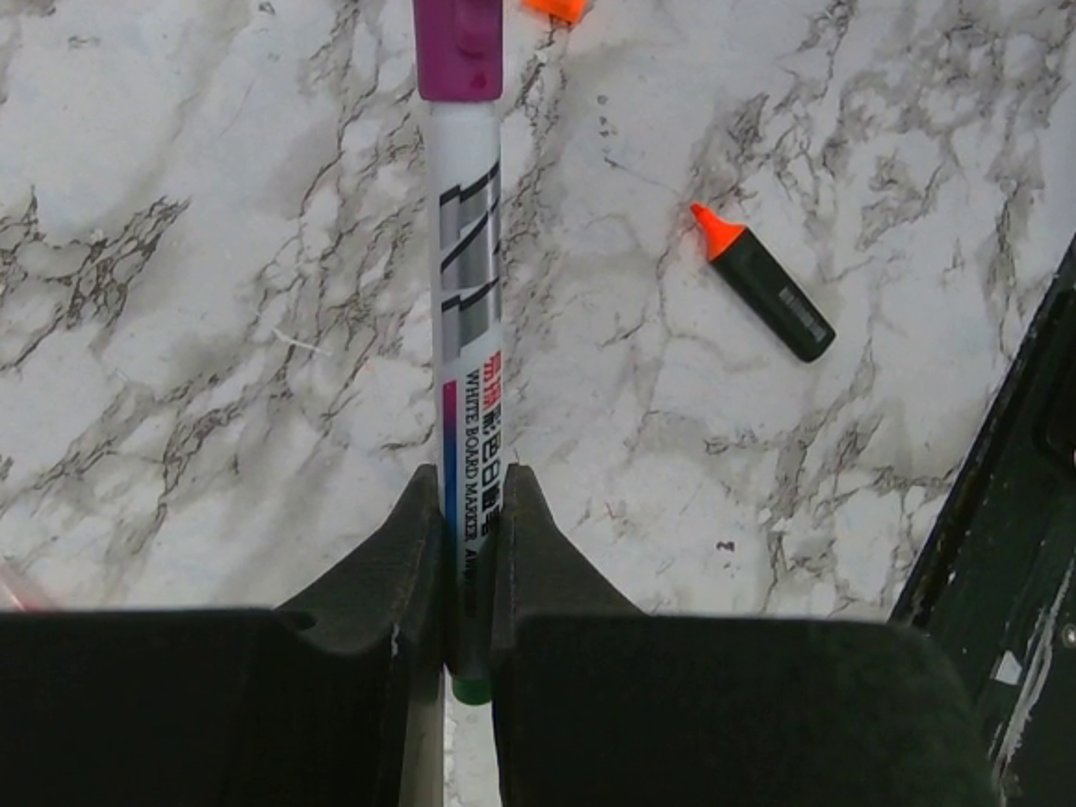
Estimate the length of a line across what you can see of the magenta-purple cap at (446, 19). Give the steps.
Real span ≈ 1.1 cm
Opposite edges: (417, 21), (502, 16)
Span in the image = sqrt((502 - 417)^2 + (21 - 16)^2) = 85 px
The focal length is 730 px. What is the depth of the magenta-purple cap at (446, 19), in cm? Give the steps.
Depth = focal length * real span / span in the image = 730 * 1.1 / 85 = 9.4 cm
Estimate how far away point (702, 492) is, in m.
0.342
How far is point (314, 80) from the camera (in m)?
0.332
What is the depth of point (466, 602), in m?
0.114
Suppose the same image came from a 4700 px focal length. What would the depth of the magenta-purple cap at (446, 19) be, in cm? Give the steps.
Depth = focal length * real span / span in the image = 4700 * 1.1 / 85 = 60.8 cm
